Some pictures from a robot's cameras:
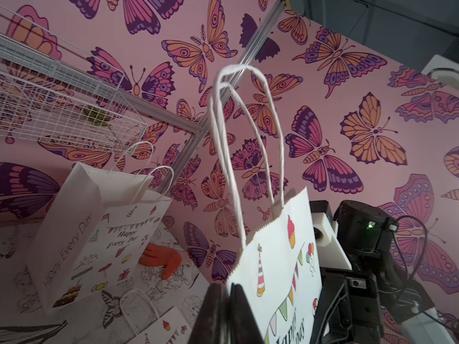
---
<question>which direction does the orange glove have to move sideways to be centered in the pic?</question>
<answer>right</answer>
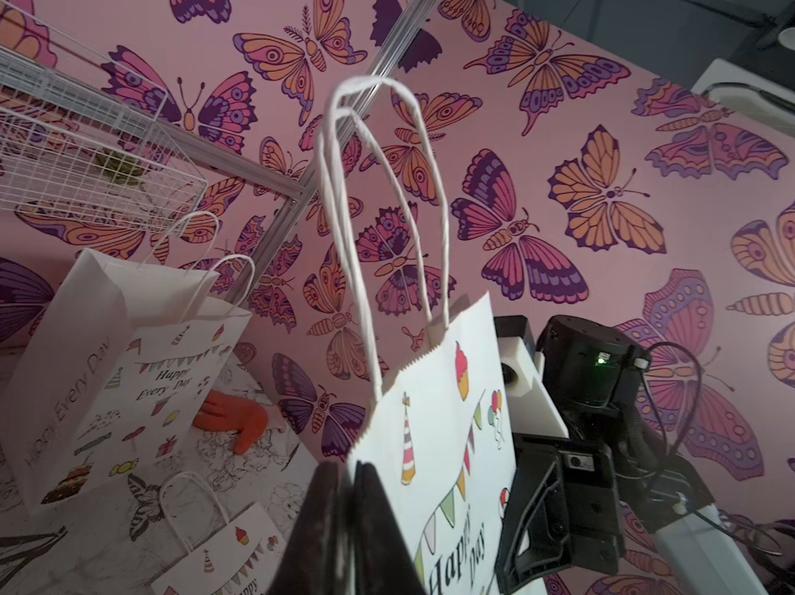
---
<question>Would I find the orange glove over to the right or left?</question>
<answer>left</answer>
